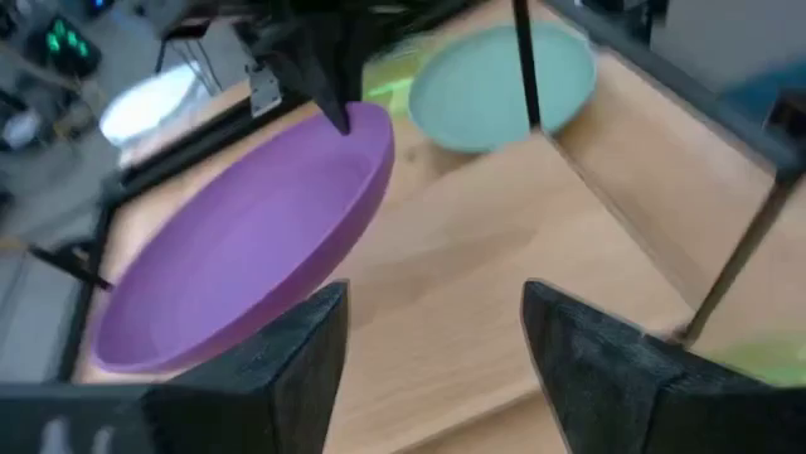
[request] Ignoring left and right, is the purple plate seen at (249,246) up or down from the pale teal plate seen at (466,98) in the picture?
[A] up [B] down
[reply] B
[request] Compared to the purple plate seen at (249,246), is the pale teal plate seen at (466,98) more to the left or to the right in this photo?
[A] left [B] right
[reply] B
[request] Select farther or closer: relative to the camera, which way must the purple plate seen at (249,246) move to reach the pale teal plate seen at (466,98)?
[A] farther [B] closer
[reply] A
